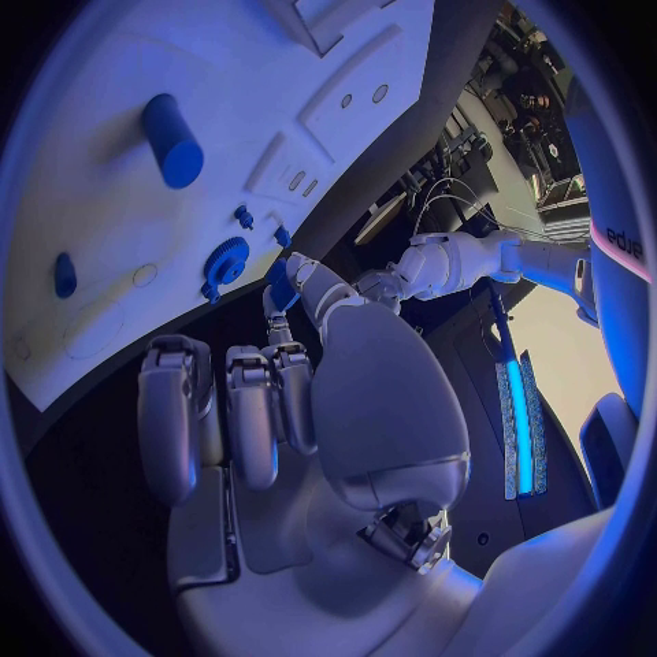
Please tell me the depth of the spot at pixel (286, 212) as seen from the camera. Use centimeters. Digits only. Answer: 23.4
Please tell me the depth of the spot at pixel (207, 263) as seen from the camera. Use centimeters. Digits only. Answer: 17.5
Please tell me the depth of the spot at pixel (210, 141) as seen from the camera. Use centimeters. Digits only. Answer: 7.8
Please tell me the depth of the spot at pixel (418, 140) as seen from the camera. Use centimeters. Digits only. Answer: 32.4
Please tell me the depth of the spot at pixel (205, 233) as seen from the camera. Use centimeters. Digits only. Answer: 14.1
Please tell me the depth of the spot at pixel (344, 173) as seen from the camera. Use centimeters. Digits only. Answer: 25.3
